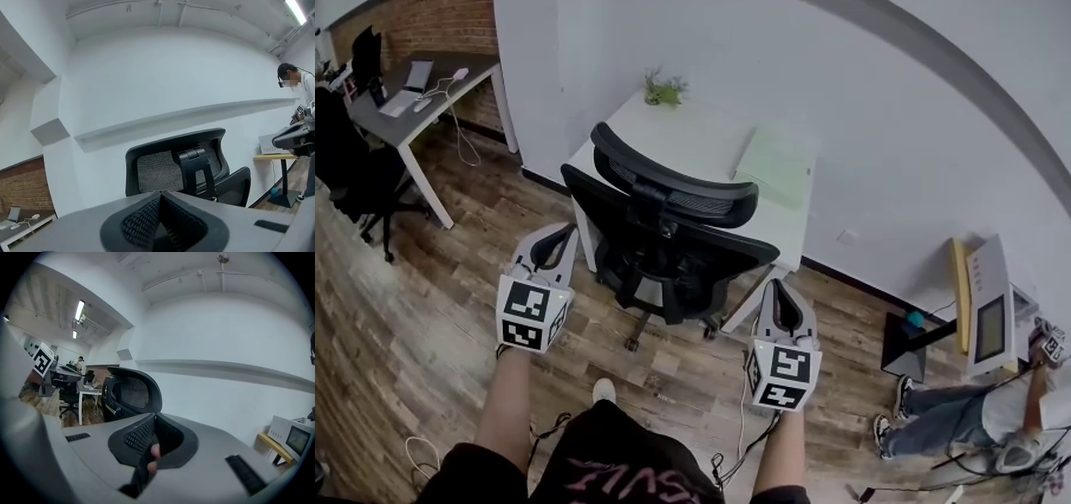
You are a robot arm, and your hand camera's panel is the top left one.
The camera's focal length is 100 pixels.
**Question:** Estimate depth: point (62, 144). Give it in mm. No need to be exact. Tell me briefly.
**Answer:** It's roughly 794 mm from the lens.

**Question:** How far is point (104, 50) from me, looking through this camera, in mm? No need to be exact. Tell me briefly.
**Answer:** Looks like 1177 mm.

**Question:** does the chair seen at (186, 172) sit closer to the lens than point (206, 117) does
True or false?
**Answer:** True.

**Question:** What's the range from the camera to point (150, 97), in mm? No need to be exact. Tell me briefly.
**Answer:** About 1037 mm.

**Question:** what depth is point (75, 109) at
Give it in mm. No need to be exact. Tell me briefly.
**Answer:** About 924 mm.

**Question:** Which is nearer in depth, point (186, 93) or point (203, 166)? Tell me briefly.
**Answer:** The nearer one is point (203, 166).

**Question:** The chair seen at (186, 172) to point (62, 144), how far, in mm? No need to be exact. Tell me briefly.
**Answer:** My estimate is 1134 mm.

